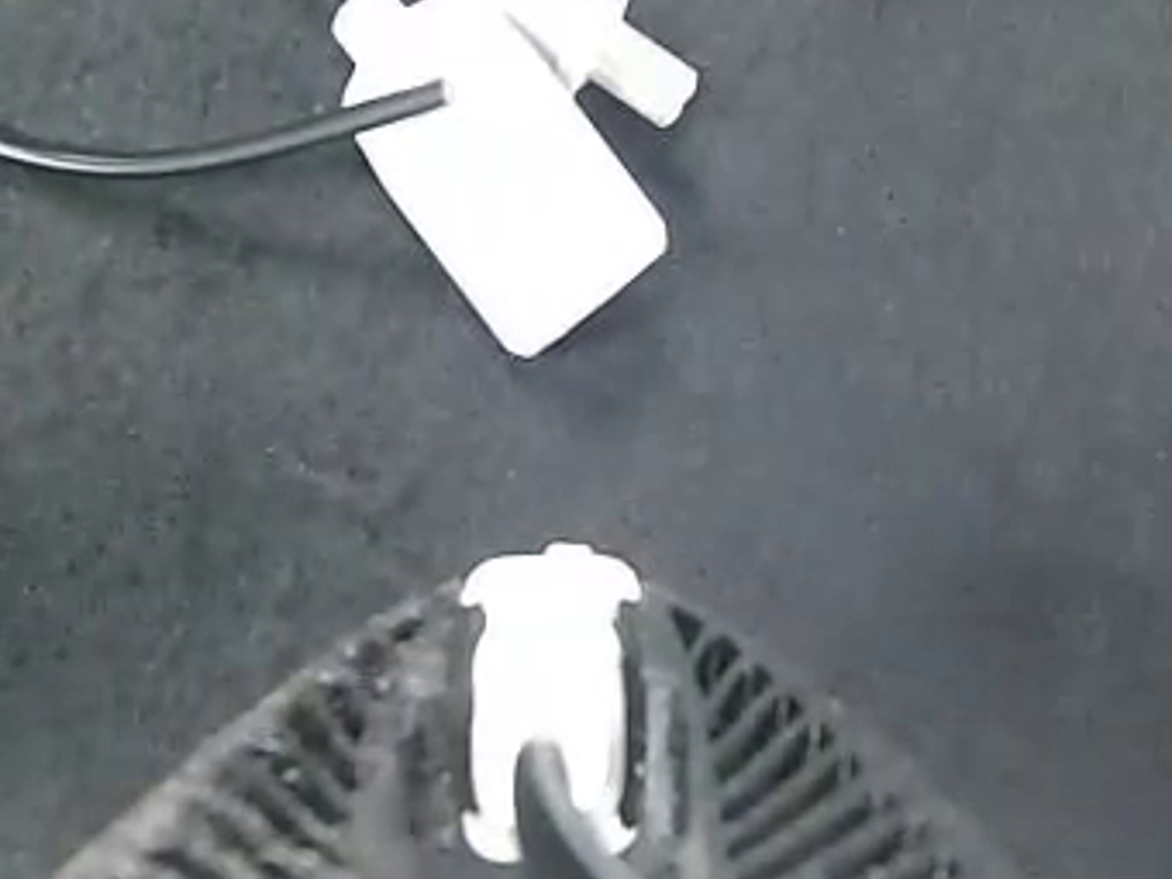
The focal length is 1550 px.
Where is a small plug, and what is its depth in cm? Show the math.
Location: (553, 673)
Opposite edges: (472, 704), (627, 701)
Apparent size = sqrt((627 - 472)^2 + (704 - 701)^2) = 155 px
Actual size ≈ 1.2 cm
Distance = focal length * actual size / apparent size = 1550 * 1.2 / 155 = 12.0 cm
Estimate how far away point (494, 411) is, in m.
0.243
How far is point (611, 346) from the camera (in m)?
0.247
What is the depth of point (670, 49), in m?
0.250
